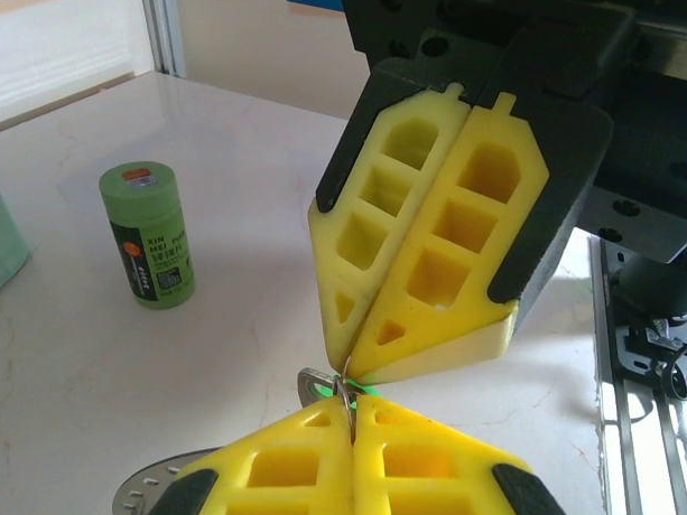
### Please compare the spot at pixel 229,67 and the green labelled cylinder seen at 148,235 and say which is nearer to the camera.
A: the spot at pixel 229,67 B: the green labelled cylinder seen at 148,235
B

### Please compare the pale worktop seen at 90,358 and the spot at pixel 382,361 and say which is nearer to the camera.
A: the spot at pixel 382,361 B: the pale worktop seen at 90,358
A

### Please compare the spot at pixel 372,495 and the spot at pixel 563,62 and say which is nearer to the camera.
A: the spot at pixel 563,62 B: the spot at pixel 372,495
B

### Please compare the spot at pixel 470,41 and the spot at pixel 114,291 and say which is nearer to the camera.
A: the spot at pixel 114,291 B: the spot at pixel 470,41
B

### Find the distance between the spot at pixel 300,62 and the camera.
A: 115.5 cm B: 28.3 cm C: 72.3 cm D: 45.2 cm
C

